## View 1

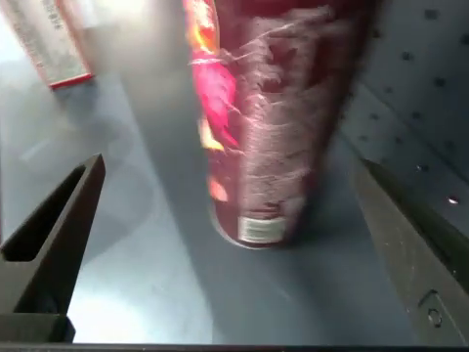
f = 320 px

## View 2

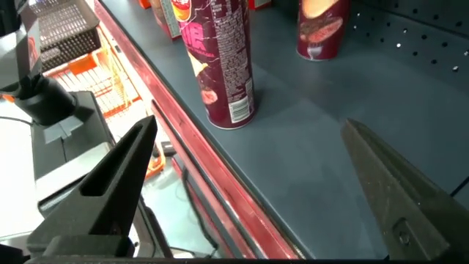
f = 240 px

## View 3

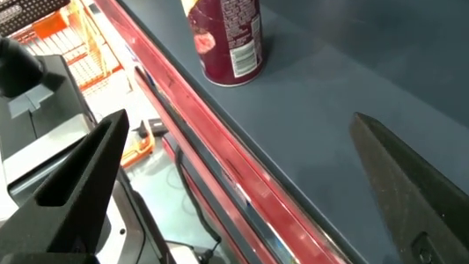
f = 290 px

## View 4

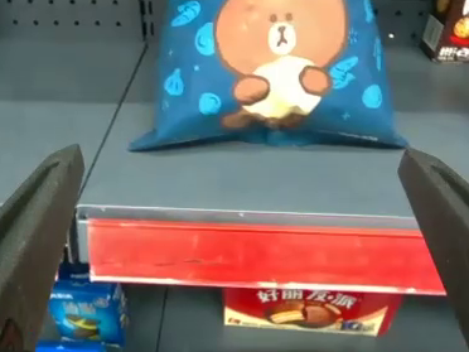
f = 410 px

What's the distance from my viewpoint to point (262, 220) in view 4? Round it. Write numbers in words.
twenty-five centimetres
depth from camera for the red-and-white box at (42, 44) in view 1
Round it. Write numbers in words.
twenty-eight centimetres
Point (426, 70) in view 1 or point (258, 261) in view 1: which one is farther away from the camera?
point (258, 261) in view 1
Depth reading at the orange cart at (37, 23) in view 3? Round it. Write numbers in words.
sixty-nine centimetres
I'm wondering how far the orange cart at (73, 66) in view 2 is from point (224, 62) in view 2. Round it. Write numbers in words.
seventy centimetres
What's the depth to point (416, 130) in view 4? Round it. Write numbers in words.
thirty-three centimetres
